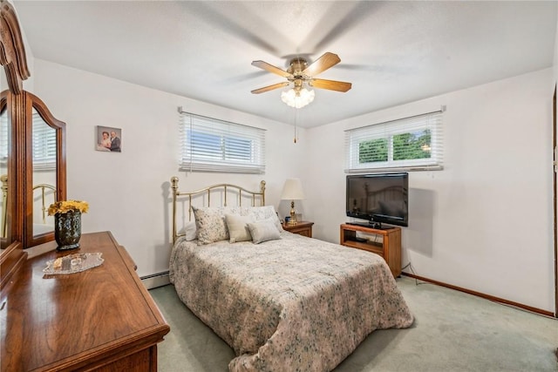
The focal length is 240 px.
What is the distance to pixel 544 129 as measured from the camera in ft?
7.73

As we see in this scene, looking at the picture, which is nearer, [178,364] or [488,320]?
[178,364]

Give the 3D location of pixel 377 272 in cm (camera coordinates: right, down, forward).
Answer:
(84, 74, 206)

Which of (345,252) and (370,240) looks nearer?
(345,252)

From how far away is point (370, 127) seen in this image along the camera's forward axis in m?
3.69

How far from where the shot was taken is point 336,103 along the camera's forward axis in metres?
3.29

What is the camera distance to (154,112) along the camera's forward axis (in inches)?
114

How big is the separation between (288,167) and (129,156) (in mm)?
2496

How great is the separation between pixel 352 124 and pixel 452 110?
4.46ft

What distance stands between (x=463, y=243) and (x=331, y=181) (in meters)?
2.01

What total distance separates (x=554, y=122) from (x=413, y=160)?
4.30 feet

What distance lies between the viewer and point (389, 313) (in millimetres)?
2104

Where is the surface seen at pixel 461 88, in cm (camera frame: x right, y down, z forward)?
(213, -114, 280)

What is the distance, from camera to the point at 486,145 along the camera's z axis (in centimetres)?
268

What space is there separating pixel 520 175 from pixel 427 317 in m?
1.75

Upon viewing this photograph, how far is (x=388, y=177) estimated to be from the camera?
318 cm

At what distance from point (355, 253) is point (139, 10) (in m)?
2.56

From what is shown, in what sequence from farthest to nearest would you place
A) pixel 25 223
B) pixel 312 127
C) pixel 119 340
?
pixel 312 127, pixel 25 223, pixel 119 340

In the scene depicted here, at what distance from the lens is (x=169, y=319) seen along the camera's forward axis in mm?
2238

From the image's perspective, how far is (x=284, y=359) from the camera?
1.37 metres

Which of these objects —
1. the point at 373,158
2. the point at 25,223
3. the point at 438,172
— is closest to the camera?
the point at 25,223

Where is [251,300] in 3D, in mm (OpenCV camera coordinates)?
(-182, 761, 1586)
